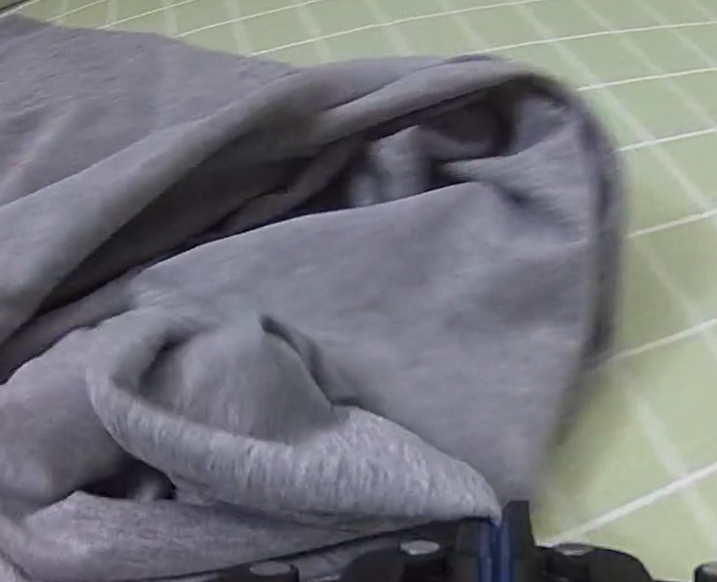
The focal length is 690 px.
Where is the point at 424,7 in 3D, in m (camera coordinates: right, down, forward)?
(0.032, -0.162, 0.375)

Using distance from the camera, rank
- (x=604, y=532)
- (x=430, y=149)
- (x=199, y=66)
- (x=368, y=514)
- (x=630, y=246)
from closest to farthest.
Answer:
(x=368, y=514) → (x=604, y=532) → (x=430, y=149) → (x=630, y=246) → (x=199, y=66)

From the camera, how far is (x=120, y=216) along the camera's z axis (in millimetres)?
203

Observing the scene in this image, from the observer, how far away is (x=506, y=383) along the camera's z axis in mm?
183

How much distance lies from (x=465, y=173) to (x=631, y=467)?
0.10 metres

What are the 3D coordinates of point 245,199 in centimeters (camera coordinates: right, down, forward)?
(-3.9, -3.1, 23.4)

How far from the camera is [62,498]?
153mm

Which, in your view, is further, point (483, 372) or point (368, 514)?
point (483, 372)

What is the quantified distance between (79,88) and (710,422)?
311mm

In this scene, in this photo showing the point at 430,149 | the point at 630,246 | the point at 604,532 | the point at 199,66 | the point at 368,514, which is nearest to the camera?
the point at 368,514

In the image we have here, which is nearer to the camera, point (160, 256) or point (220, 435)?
point (220, 435)

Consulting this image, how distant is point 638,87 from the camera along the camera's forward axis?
312mm

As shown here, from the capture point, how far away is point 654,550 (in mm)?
171

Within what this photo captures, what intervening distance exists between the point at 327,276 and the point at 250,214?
0.05 m

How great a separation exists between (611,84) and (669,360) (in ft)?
0.54

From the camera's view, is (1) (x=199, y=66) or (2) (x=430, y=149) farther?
(1) (x=199, y=66)

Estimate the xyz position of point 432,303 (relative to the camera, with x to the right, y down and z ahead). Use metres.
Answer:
(0.021, 0.004, 0.194)

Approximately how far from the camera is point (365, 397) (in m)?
0.18

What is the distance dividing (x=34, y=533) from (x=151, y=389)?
49 millimetres

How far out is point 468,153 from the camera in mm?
219

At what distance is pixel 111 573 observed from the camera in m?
0.15

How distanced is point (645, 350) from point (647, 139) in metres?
0.12

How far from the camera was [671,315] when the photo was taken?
22.3 centimetres
